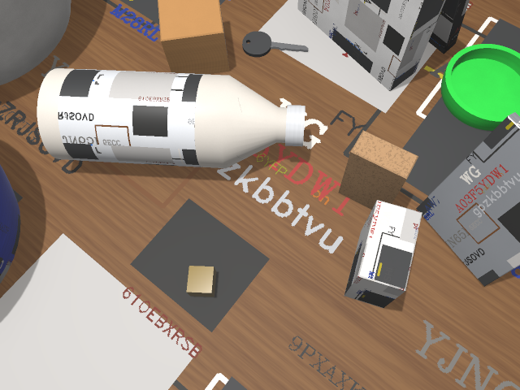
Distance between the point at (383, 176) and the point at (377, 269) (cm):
6.4
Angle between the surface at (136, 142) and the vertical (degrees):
29
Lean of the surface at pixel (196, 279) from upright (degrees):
90
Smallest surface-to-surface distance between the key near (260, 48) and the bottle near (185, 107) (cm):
6.0
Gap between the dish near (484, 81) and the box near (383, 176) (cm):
8.8
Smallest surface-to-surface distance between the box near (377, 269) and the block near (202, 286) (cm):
9.2
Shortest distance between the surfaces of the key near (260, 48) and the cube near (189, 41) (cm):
1.4
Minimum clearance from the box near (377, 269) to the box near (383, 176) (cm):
1.7
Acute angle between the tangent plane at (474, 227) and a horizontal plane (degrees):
70
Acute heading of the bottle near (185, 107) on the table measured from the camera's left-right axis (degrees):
4
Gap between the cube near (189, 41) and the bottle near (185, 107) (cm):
2.7
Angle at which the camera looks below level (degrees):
67
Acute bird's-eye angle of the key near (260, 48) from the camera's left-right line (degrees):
1
